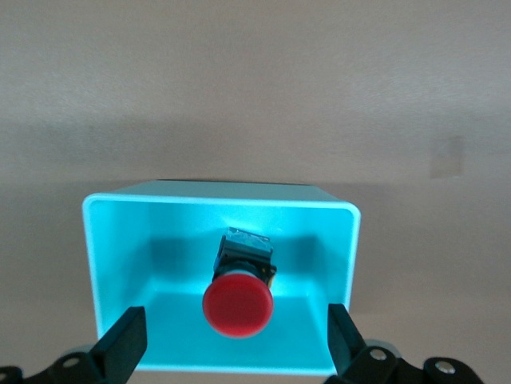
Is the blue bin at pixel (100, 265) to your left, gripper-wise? yes
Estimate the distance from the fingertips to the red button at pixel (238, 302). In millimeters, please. 11
